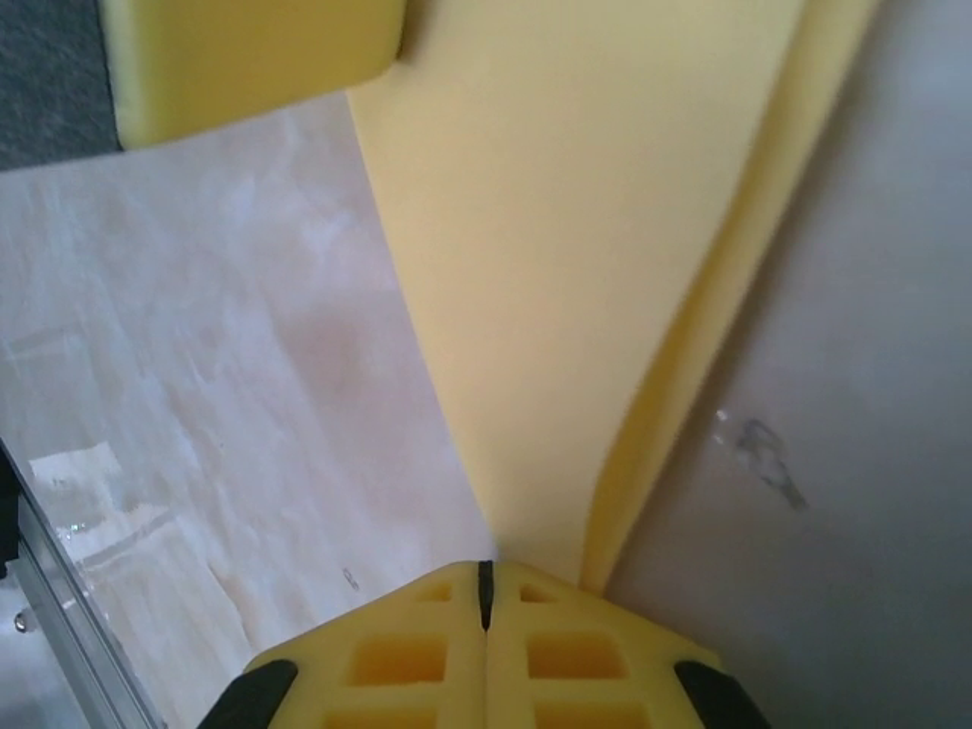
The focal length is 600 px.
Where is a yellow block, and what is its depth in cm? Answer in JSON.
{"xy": [198, 64], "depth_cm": 6.7}
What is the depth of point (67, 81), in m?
0.065
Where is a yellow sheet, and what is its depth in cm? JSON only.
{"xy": [558, 145], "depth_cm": 7.7}
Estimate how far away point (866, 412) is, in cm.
6.0
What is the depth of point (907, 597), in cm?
6.0
